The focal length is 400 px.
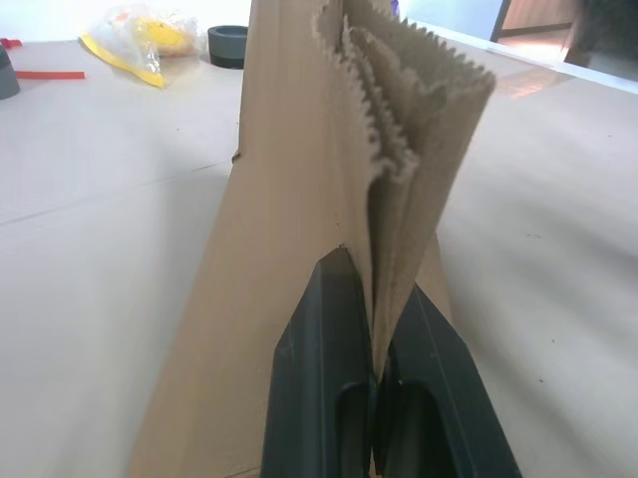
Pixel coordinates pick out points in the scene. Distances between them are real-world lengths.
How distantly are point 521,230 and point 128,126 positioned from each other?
1.027ft

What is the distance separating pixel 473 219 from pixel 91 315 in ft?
0.727

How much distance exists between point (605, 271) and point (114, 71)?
0.488m

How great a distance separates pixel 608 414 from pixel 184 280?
7.55 inches

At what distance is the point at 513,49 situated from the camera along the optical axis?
71.6 cm

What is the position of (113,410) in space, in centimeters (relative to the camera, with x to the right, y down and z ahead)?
(-7.4, 6.2, 14.1)

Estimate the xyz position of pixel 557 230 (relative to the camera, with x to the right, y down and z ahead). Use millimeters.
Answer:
(155, -6, 255)

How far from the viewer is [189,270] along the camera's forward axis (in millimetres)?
201

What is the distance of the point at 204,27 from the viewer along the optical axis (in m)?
0.577

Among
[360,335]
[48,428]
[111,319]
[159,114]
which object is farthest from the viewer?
[159,114]

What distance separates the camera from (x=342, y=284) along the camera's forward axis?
7.2 centimetres

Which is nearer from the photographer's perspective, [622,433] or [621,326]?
[622,433]

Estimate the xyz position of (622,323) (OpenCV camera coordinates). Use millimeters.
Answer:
(151, 42, 194)

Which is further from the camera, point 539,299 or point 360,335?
point 539,299

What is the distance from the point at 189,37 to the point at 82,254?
0.370m

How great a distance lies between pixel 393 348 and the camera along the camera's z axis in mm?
64

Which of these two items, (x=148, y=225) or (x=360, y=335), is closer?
(x=360, y=335)

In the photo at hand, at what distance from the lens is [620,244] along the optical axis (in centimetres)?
24.8

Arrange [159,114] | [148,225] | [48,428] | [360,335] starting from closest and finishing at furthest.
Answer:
1. [360,335]
2. [48,428]
3. [148,225]
4. [159,114]

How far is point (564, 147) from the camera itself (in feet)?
1.193

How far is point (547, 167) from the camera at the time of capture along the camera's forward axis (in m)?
0.327

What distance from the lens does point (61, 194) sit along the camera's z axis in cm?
24.5

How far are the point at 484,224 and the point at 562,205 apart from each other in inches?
2.95
